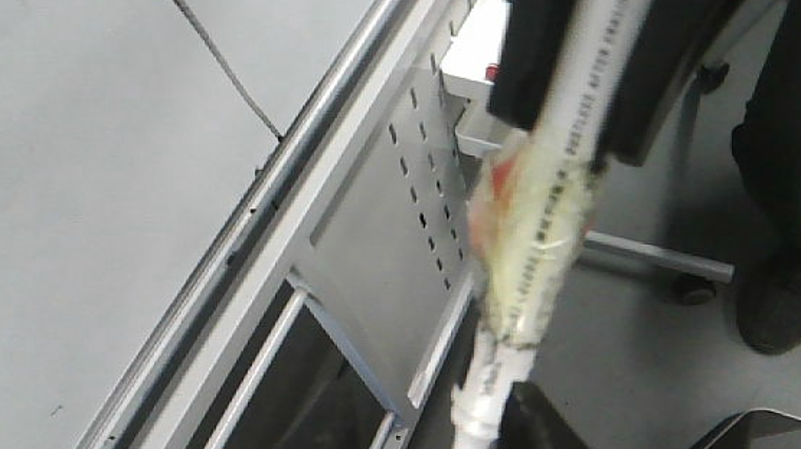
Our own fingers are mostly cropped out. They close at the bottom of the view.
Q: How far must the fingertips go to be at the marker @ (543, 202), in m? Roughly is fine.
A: 0.05
